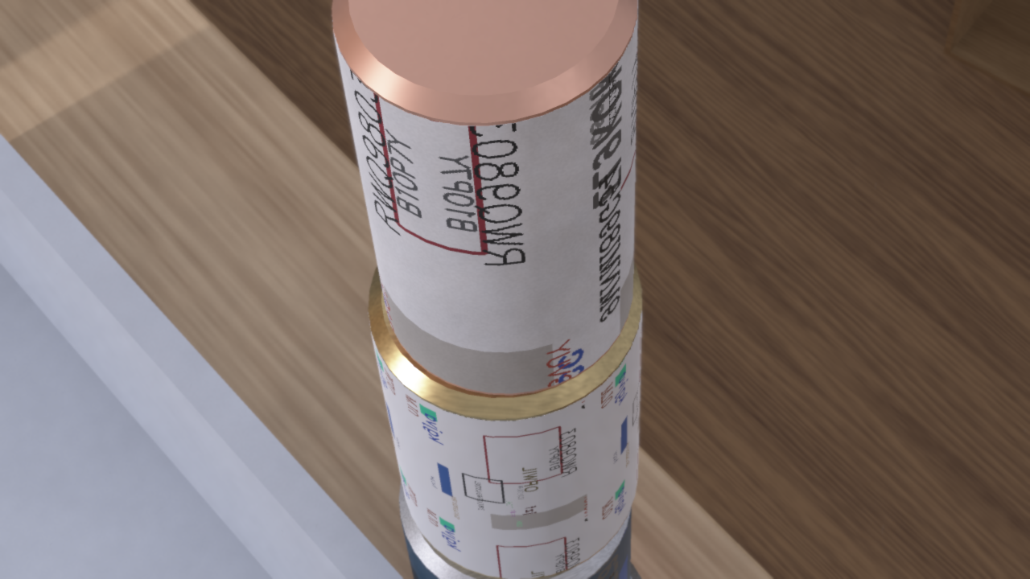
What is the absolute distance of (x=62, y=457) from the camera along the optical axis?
77.3cm

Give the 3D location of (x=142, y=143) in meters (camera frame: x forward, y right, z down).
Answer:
(0.862, -0.170, -0.066)

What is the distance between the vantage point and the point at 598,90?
397 millimetres

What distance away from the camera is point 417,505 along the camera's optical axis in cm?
56.8

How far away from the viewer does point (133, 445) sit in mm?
775

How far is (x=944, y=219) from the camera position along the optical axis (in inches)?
74.29

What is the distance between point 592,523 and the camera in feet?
1.84

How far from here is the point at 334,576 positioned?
2.058 ft

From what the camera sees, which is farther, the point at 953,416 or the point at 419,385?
the point at 953,416

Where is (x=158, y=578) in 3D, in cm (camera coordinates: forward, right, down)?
(74.2, -14.0, 11.3)

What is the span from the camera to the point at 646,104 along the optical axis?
198.2cm

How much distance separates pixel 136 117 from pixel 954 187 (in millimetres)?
1207

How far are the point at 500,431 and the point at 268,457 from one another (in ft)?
0.53

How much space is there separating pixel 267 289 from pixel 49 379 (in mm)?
99

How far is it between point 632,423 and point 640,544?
21.3 centimetres

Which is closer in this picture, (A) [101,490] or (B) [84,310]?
(B) [84,310]

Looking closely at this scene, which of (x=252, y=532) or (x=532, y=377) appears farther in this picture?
(x=252, y=532)
